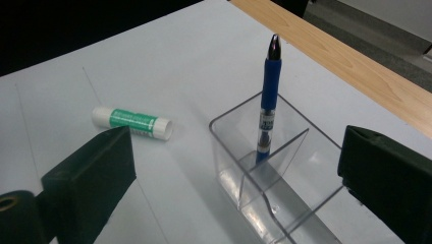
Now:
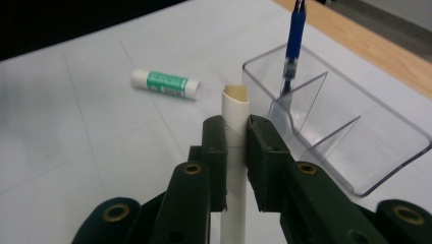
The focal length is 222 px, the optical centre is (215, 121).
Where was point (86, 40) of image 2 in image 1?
[43, 67]
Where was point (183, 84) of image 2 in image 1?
[151, 124]
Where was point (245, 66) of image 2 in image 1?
[212, 125]
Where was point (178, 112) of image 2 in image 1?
[147, 155]
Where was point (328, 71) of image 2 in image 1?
[309, 128]
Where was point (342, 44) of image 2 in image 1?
[325, 63]
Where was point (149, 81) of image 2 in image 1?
[112, 121]
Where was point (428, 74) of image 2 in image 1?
[413, 97]
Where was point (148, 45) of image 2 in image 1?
[114, 72]
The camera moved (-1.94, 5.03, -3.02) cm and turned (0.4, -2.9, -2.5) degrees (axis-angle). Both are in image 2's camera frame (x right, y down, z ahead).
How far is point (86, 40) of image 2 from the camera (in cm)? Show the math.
Same point in image 1: (43, 67)
Lens distortion: small
With the camera's turn undone = (43, 67) rotated by (-0.4, 2.9, 2.5) degrees = (63, 64)
Shift in y = 64 - 40 = 24 px
Pixels from centre = 64 - 121 = -57 px
Depth = (focal length * move down - pixels from centre * move ahead) / shift = (222 * 5.03 - (-57) * (-3.02)) / 24 = (1116.66 - 172.14) / 24 = 944.52 / 24 = 39.4 cm
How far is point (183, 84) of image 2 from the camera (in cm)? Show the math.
Same point in image 1: (151, 124)
Lens distortion: small
With the camera's turn undone = (151, 124) rotated by (-0.4, 2.9, 2.5) degrees = (163, 123)
Shift in y = 123 - 84 = 39 px
Pixels from centre = 123 - 121 = 2 px
Depth = (focal length * move down - pixels from centre * move ahead) / shift = (222 * 5.03 - 2 * (-3.02)) / 39 = (1116.66 - (-6.04)) / 39 = 1122.7 / 39 = 28.8 cm
